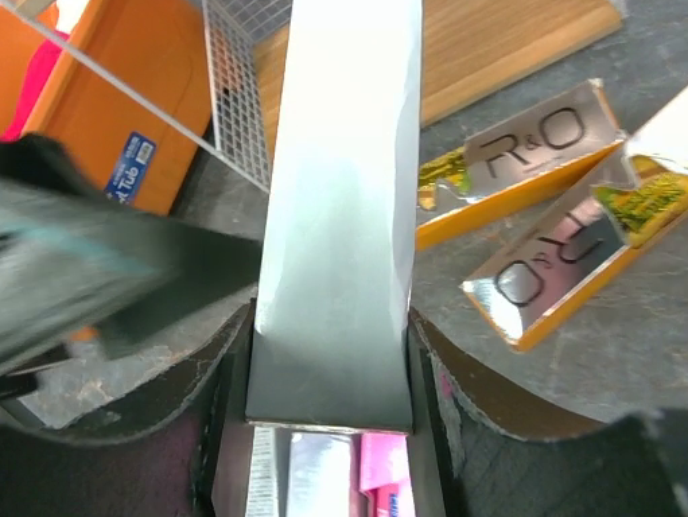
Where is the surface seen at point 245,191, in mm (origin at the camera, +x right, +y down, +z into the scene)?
(-93, -63, 495)

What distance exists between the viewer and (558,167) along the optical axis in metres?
0.313

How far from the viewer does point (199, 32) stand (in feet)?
1.596

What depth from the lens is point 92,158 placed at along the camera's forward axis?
1.396 feet

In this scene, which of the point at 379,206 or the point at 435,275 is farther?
the point at 435,275

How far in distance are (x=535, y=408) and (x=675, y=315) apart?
26.9 cm

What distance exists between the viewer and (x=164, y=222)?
0.382ft

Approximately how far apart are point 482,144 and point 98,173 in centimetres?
30.9

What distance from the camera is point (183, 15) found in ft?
1.538

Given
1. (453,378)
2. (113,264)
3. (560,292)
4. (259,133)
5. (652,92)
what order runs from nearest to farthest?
(453,378)
(113,264)
(560,292)
(652,92)
(259,133)

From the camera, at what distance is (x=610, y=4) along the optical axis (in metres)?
0.357

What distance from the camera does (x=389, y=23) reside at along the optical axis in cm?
14.7

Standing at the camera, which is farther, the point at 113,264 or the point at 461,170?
the point at 461,170

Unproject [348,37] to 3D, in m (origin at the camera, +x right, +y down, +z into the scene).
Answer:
(0.001, -0.062, 0.147)

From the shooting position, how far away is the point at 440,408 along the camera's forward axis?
0.262ft

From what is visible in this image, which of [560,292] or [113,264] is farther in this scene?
[560,292]

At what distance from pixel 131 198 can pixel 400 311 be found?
1.316ft

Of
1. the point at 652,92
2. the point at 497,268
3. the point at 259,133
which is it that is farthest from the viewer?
the point at 259,133

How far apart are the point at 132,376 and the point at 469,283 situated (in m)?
0.338

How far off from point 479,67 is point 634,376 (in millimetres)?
239

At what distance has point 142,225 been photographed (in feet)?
0.377

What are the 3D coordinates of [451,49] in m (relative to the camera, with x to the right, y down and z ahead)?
(0.085, -0.166, 0.412)

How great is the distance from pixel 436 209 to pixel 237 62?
11.39 inches
